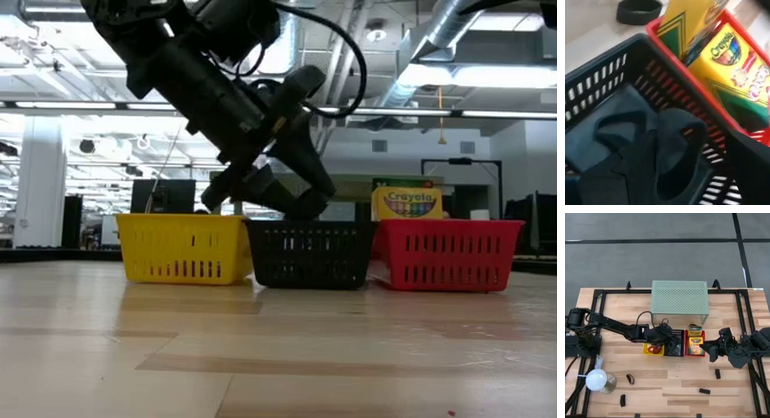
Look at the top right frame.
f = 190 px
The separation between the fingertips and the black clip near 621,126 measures 0.08 m.
